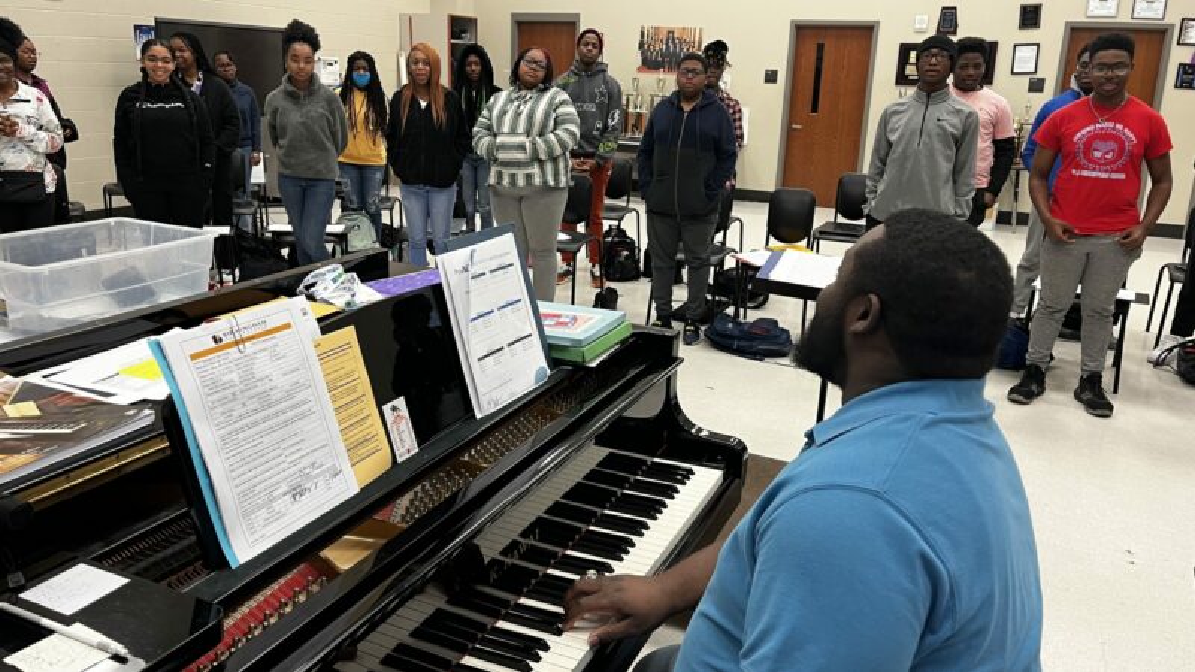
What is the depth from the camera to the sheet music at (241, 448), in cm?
119.4
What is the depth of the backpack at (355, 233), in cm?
546.5
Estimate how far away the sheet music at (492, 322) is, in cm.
171.7
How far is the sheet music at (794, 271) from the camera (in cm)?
318.8
